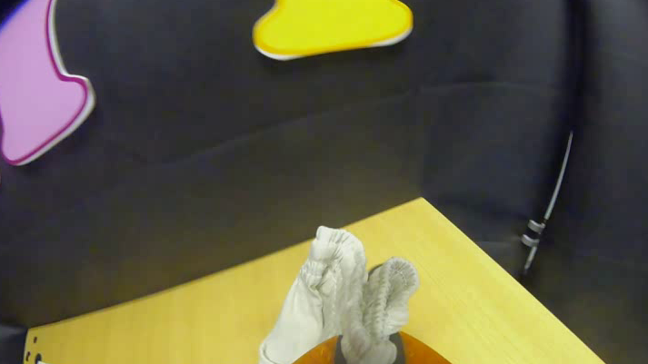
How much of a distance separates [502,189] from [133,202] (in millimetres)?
559

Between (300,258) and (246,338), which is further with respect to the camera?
(300,258)

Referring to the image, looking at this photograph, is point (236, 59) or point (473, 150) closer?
point (236, 59)

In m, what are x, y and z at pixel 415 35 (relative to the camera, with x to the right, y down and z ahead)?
(0.094, -0.191, 0.277)

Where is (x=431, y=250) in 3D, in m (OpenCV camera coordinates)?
(0.146, 0.105, 0.368)

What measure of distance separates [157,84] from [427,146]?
354 millimetres

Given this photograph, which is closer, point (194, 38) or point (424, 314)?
point (194, 38)

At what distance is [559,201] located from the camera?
0.384 meters

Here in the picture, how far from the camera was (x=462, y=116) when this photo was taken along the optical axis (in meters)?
0.375

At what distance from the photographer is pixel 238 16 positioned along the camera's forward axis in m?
0.212

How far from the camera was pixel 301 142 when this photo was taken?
33.1cm

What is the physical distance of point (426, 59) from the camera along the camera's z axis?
0.302 m

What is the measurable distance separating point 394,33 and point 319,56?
0.280 ft

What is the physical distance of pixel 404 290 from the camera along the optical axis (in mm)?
136

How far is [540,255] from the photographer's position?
0.443 metres

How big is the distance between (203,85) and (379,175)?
0.885 ft

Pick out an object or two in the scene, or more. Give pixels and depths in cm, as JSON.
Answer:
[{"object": "cloth", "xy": [365, 305], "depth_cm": 13.8}]

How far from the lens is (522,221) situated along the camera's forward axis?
0.466 metres
